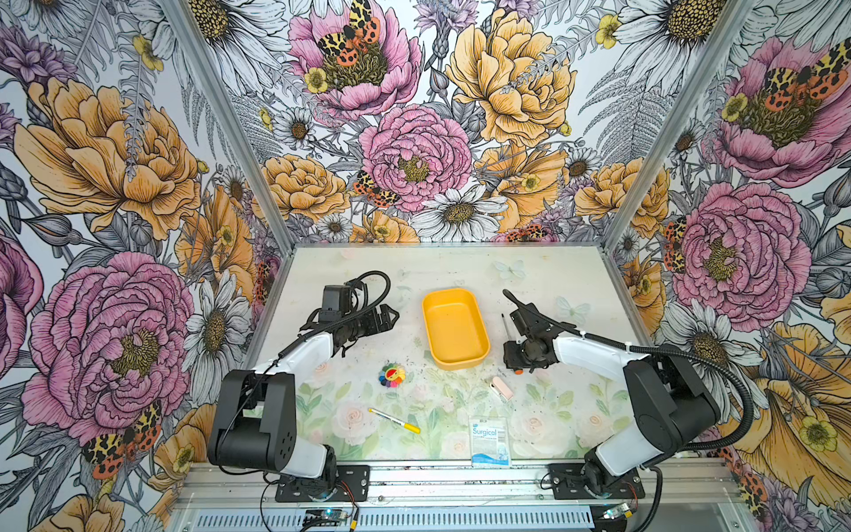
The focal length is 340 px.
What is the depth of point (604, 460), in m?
0.642
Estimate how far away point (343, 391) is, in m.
0.896
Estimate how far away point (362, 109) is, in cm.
91.1
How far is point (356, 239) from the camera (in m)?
1.268
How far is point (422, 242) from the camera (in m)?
1.279
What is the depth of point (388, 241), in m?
1.276
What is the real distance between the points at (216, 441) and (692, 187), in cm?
114.9
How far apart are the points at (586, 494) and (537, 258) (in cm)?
71.9
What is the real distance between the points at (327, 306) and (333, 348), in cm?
10.6
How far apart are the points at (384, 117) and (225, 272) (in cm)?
60.5
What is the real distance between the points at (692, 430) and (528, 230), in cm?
87.5
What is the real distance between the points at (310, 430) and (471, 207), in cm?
81.9
